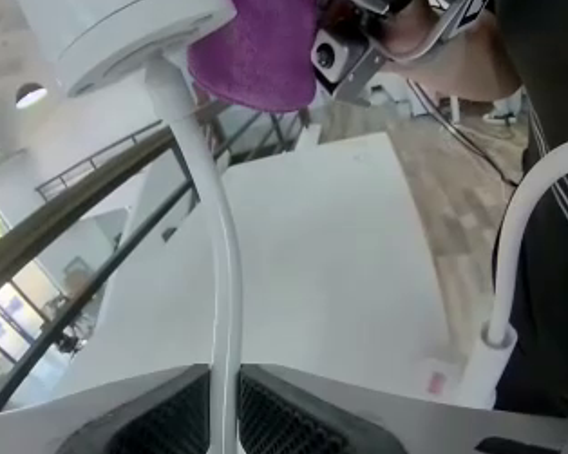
Q: the spot at pixel column 451, row 210 further from lens than the spot at pixel column 288, row 359
Reply YES or NO.
A: YES
Q: Can you tell how far the spot at pixel column 302, row 194 is from the camera, in centimeters? No need to be exact. Leave out the unit.
A: 74
Q: how far away is the spot at pixel column 252, row 346 from the camera in this shot
(in centimeters) No need to be exact. Leave out the unit.
A: 39
Q: How far back from the lens is the spot at pixel column 384, row 286, in centimeters? No need to be exact. Leave out the unit.
A: 42
Q: Tell me the distance from the viewpoint to the spot at pixel column 33, row 56. (in centimeters) No need to be exact. Leave out the unit.
A: 333
Q: Camera-to-spot at pixel column 474, row 248 range, in centimeters? No need to be exact. Leave out the unit.
A: 154
